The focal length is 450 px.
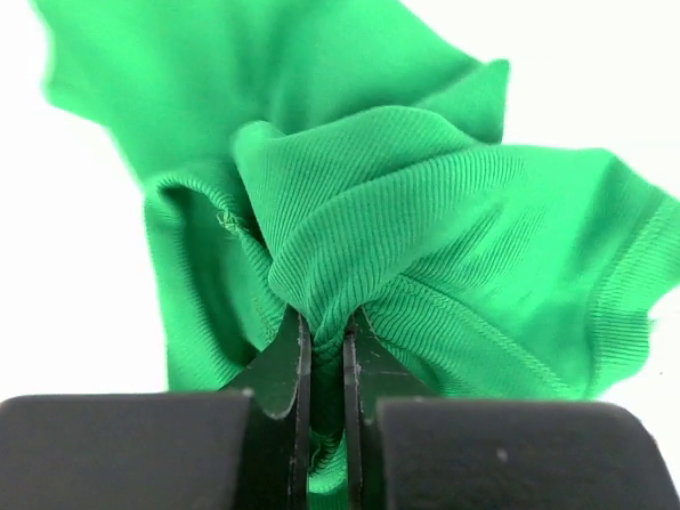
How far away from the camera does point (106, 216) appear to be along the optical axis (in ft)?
0.79

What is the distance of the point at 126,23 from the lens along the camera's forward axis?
0.19 meters

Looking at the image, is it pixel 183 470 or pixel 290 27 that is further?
pixel 290 27

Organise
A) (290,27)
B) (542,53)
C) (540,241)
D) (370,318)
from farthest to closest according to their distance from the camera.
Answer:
(542,53) → (290,27) → (540,241) → (370,318)

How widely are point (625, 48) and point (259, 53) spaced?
0.17 metres

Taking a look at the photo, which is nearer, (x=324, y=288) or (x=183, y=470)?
(x=183, y=470)

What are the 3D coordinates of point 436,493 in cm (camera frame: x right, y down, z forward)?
(0.8, 2.0, 3.7)

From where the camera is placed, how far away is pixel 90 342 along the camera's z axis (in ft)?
0.83

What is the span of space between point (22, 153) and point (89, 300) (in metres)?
0.09

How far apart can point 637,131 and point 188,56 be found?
0.711 feet

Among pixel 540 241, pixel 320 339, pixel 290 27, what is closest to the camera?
pixel 320 339

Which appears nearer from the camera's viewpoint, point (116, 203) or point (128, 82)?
point (128, 82)

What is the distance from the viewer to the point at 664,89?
215 millimetres

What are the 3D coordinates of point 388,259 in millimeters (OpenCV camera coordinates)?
(14, 1, 125)

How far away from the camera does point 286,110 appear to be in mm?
194

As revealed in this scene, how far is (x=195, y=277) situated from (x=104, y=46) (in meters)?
0.11

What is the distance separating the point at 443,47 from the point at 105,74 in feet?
0.49

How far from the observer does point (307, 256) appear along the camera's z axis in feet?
0.40

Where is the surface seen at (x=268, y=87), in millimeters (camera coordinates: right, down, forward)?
(-31, -74, 197)

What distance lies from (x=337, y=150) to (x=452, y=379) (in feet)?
0.29

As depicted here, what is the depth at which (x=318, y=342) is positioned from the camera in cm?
11.4

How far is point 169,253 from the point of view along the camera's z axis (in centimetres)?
17.3

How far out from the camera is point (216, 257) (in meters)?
0.18
